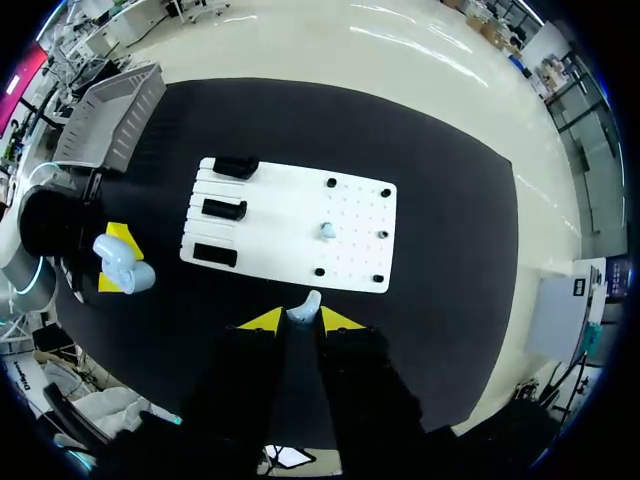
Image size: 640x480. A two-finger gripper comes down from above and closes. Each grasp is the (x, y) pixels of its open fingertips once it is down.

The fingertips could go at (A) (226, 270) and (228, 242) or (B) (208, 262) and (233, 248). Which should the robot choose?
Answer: A

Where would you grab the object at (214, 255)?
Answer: [[218, 270], [223, 239]]

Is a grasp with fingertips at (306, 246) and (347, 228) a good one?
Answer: Yes

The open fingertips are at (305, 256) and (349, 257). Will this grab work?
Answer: No

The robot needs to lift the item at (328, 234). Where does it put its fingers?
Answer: [[316, 222], [336, 245]]

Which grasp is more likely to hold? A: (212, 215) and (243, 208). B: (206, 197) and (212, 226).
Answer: B

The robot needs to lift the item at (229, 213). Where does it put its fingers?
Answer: [[224, 227], [231, 196]]

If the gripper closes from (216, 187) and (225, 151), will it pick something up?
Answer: Yes

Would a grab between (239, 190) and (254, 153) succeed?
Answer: Yes

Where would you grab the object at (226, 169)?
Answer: [[233, 186], [242, 155]]

